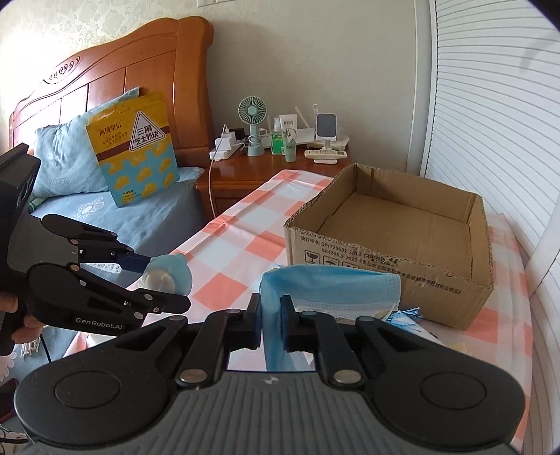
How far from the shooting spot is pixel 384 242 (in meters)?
0.362

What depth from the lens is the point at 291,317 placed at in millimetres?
106

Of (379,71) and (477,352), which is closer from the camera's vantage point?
(477,352)

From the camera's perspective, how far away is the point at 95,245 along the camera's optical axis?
0.190 m

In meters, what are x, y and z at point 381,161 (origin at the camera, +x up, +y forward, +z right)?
(0.340, 1.015, 0.476)

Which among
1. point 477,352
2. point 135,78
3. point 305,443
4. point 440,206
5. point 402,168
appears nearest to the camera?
point 305,443

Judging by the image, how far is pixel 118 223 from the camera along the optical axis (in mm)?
663

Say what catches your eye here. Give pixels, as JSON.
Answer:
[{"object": "mask", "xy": [329, 284]}]

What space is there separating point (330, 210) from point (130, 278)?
0.459m

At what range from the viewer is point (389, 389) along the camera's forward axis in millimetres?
46

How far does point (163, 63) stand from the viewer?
0.754 meters

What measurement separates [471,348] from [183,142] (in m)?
0.999

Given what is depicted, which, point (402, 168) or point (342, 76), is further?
point (402, 168)

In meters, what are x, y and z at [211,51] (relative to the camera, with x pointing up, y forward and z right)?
(0.762, 0.828, -0.239)

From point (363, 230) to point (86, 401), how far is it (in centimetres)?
40.0

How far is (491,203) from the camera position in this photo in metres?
0.458

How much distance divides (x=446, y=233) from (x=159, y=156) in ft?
2.538

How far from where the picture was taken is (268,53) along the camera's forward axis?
81.6 centimetres
